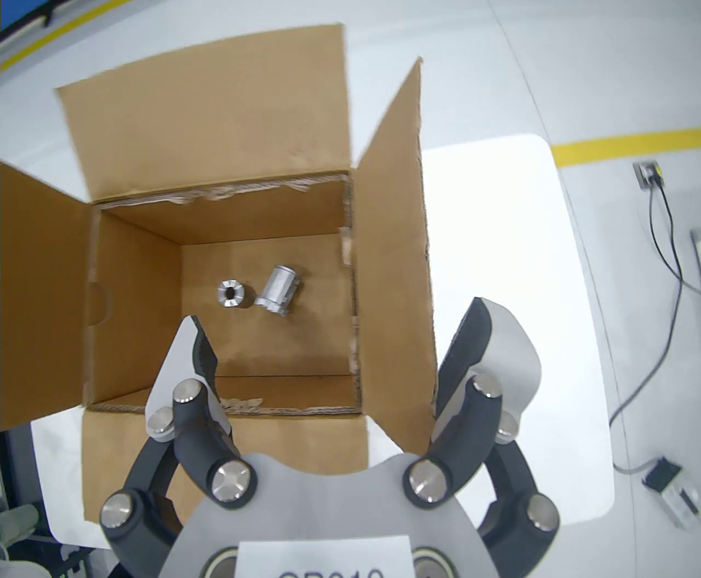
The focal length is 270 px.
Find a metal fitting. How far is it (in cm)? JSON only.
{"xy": [278, 292], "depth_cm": 36.5}
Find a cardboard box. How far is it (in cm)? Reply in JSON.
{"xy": [215, 155], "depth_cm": 25.9}
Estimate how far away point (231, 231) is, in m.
0.386
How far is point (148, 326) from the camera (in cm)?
36.8
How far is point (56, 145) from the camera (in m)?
1.230
